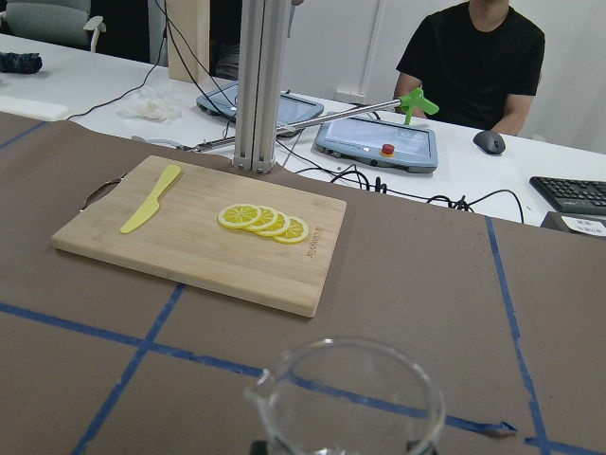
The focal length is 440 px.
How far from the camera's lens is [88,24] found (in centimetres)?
222.0

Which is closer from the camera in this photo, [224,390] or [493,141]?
[224,390]

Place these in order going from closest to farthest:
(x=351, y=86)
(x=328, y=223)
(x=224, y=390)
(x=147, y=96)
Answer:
(x=224, y=390), (x=328, y=223), (x=147, y=96), (x=351, y=86)

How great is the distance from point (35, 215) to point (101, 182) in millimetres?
110

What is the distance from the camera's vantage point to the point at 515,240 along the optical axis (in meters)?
0.682

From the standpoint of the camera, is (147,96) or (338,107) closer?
(147,96)

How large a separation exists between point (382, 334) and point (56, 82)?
1.167 meters

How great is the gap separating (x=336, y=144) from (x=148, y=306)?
684mm

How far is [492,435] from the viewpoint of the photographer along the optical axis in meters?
0.411

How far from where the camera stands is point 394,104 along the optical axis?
1179 millimetres

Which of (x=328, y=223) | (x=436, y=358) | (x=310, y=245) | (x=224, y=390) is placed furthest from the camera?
(x=328, y=223)

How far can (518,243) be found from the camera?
0.678 meters

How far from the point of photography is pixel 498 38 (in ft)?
4.994

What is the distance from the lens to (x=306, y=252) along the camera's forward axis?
0.564m

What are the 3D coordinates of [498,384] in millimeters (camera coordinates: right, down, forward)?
(204, 166, 459)

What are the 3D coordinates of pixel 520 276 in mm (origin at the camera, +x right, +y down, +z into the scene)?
(302, 70, 611)

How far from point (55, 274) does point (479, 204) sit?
2.686 feet

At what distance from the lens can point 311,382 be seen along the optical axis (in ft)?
1.404

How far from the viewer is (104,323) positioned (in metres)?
0.456

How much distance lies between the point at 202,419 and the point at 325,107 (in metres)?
1.015

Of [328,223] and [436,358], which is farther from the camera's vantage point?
[328,223]

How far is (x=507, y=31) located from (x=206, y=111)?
1.090 meters

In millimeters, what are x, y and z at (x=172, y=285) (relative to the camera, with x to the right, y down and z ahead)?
(-153, 70, 511)
